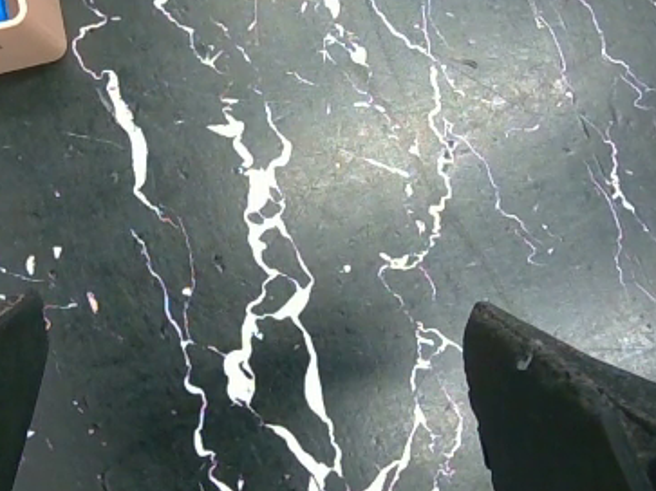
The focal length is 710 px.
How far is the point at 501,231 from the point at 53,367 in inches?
7.00

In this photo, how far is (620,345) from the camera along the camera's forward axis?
271 mm

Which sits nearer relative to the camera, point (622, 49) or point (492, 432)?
point (492, 432)

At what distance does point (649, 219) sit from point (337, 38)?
5.29 inches

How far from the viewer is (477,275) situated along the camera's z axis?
27.1 cm

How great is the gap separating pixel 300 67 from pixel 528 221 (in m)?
0.103

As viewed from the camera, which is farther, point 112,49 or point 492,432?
point 112,49

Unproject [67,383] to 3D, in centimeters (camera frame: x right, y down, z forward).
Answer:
(-10.0, 5.3, 26.6)

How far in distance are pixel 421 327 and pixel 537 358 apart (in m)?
0.157

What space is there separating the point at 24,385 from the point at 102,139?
0.155 metres

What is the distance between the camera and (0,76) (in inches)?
10.58

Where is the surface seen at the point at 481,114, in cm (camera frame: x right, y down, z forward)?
(5.7, -5.0, 27.3)

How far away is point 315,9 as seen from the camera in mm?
272

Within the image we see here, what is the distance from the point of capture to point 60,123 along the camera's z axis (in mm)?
269

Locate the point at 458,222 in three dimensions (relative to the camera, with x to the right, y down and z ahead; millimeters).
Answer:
(48, -9, 271)

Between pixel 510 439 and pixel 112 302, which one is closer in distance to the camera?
pixel 510 439

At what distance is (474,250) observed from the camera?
0.271 m

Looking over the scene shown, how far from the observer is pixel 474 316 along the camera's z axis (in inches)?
5.80

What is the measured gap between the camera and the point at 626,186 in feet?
0.895

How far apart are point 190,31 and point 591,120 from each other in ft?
0.512

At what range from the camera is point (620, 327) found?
0.271 m
